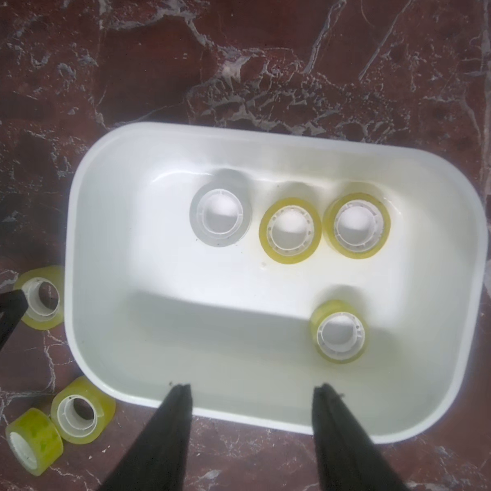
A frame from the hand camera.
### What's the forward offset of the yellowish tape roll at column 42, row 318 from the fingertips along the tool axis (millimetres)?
Approx. 116 mm.

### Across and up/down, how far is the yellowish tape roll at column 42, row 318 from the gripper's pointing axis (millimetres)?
Move the gripper 176 mm left and 69 mm down.

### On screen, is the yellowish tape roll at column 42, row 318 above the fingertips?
Yes.

